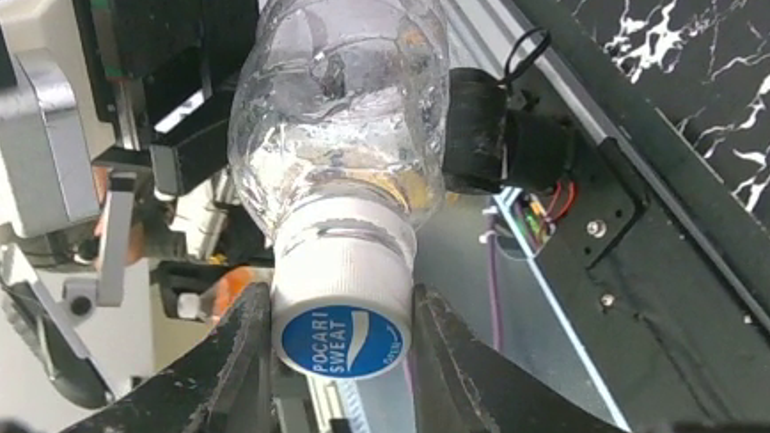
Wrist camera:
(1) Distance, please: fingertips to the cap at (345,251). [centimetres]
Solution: 1.5
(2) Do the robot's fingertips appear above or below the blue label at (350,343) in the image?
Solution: above
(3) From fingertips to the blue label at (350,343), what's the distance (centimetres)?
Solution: 1.6
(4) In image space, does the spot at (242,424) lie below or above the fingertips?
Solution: below
